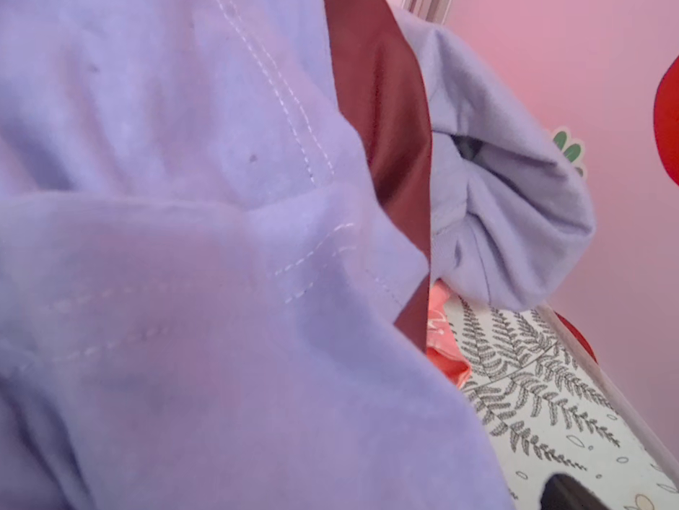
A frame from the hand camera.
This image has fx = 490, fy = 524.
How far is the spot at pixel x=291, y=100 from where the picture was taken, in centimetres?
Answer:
12.2
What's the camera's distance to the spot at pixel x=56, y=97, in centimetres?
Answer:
8.7
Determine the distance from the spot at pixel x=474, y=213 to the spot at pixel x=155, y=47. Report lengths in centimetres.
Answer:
18.1
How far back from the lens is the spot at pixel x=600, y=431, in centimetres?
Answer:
25.9
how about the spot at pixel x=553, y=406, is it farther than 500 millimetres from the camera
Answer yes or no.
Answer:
no
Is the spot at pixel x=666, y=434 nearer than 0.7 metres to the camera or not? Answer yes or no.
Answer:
yes
